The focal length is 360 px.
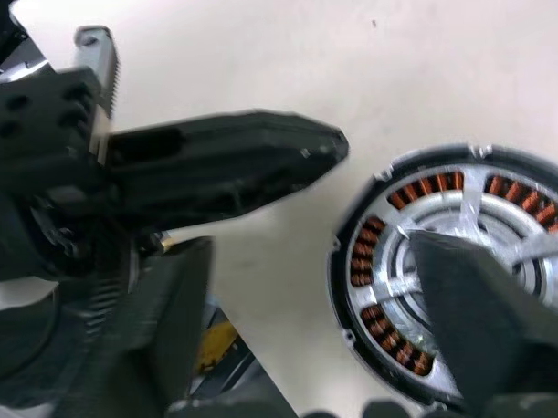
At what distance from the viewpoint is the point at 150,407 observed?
6.6 cm

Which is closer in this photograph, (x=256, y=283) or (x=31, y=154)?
(x=31, y=154)

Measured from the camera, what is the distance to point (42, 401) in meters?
0.10

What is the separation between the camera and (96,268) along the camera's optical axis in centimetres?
10.3

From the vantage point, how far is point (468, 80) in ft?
0.53

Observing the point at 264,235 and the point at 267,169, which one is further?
the point at 264,235

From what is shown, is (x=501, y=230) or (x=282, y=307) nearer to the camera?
(x=501, y=230)

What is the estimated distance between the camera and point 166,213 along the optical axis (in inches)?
4.20

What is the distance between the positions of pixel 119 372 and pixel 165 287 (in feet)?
0.06

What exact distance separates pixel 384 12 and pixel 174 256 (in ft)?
0.59

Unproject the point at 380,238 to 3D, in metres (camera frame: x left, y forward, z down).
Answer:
(-0.036, 0.127, 0.011)

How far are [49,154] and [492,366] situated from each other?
0.341ft

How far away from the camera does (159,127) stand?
101mm

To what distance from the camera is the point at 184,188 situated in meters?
0.10

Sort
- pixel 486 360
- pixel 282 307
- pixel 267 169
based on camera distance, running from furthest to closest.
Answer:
pixel 282 307 > pixel 267 169 > pixel 486 360

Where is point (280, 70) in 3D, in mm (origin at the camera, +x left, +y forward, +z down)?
(-1, 206, -80)

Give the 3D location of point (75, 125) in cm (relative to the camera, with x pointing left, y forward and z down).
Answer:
(4.8, 8.3, -2.0)

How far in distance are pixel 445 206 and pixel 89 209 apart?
0.11m

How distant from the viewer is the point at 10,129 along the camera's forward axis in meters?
0.08

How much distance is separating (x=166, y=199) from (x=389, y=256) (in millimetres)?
76

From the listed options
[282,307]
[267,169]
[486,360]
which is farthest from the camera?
[282,307]

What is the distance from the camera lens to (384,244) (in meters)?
0.13

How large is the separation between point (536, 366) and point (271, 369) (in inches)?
4.00
